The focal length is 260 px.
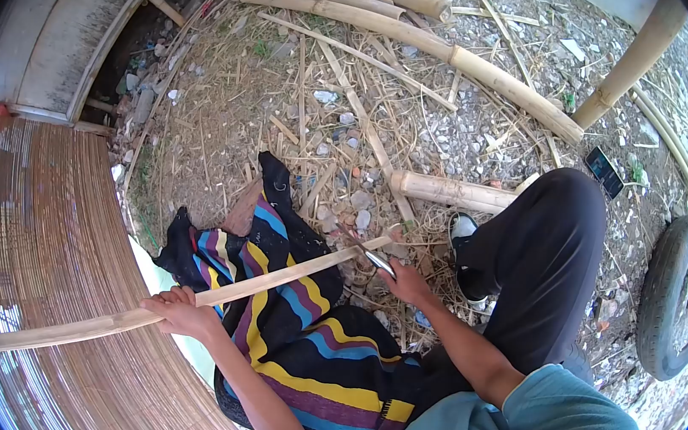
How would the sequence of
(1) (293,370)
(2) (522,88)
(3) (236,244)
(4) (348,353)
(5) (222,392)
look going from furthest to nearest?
(3) (236,244) → (2) (522,88) → (4) (348,353) → (1) (293,370) → (5) (222,392)

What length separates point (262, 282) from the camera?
1.411 feet

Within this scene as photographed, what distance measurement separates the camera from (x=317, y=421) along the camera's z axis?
0.331 meters

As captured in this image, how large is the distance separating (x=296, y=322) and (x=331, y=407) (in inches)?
8.28

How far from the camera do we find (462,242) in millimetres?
614

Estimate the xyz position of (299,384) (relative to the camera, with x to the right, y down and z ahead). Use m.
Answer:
(-0.076, 0.290, 0.372)

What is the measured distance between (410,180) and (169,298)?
0.596 metres

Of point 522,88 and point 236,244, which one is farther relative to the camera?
point 236,244

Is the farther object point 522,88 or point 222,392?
point 522,88

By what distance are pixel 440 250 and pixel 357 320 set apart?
0.303 m

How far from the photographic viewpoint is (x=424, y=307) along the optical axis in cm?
48.0

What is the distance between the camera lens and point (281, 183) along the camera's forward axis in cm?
79.1

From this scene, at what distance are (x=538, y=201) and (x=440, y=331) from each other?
11.59 inches

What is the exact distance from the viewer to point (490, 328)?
37.4 cm

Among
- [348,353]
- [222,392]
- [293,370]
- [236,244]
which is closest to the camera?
[222,392]

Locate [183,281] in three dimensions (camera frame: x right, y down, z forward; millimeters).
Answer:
(-680, 277, 925)

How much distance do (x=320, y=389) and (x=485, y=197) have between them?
57.0 centimetres

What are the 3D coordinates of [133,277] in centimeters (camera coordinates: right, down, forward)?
(-110.4, 32.0, 100.4)

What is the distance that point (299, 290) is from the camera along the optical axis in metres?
0.634

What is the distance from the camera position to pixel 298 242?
780mm

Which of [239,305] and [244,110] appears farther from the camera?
[244,110]

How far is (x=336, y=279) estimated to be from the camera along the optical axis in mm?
717

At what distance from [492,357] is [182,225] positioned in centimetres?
115.9
